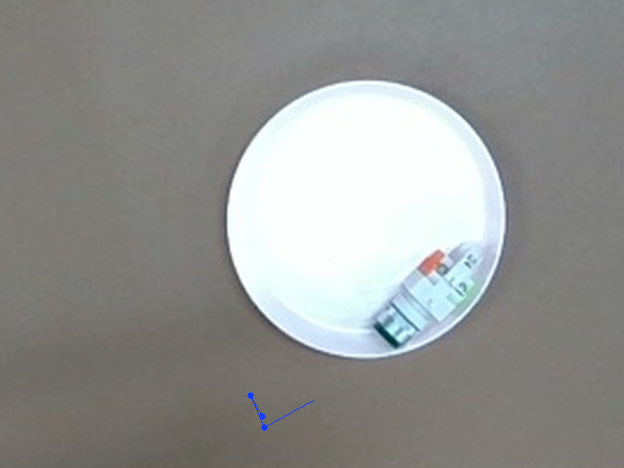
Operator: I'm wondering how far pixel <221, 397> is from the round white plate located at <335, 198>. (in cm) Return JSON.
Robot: {"estimate_cm": 16.1}
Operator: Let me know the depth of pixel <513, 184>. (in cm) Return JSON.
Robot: {"estimate_cm": 61.8}
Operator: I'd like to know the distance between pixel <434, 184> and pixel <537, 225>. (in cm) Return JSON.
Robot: {"estimate_cm": 7.6}
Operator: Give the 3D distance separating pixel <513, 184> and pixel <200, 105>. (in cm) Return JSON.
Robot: {"estimate_cm": 21.9}
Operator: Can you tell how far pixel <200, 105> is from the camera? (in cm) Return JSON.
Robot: {"estimate_cm": 61.2}
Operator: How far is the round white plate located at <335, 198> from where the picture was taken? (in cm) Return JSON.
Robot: {"estimate_cm": 61.6}
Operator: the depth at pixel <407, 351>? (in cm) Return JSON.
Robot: {"estimate_cm": 62.4}
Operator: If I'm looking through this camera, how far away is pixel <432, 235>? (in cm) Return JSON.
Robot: {"estimate_cm": 61.8}
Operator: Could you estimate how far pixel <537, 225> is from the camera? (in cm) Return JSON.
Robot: {"estimate_cm": 62.1}
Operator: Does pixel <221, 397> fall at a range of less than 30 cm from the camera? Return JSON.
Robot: {"estimate": false}
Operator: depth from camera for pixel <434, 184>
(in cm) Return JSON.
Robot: {"estimate_cm": 61.6}
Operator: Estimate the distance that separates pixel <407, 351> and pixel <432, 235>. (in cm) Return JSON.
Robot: {"estimate_cm": 8.2}
